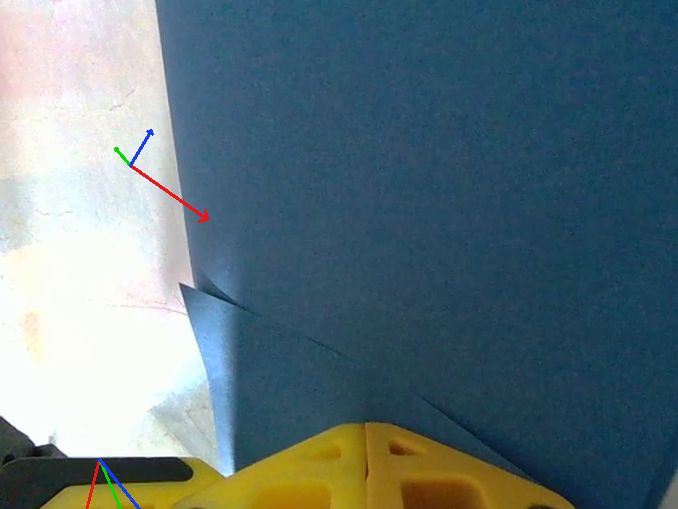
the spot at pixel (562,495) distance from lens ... 7 centimeters
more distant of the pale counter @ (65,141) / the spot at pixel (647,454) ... the pale counter @ (65,141)
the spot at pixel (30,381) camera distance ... 32 centimeters
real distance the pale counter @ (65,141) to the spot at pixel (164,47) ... 7 centimeters
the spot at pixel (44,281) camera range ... 22 centimeters
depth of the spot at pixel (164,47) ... 10 centimeters
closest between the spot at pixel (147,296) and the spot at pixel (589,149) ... the spot at pixel (589,149)
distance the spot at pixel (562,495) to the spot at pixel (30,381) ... 34 centimeters
